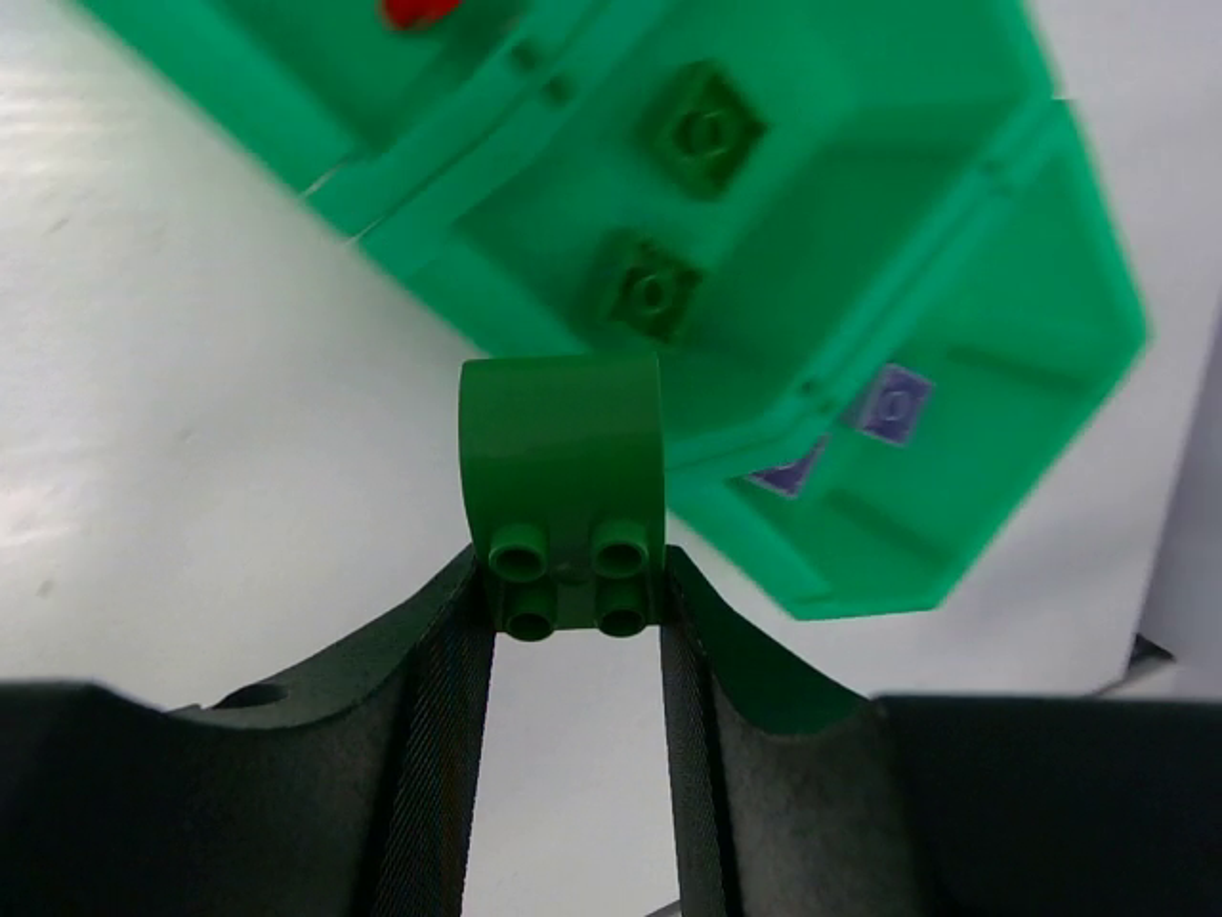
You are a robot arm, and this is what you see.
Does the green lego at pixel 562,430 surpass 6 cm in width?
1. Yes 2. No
2.
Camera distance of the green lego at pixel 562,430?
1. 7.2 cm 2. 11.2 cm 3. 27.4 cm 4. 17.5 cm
2.
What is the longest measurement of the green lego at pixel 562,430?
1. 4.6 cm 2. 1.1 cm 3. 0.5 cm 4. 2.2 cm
1.
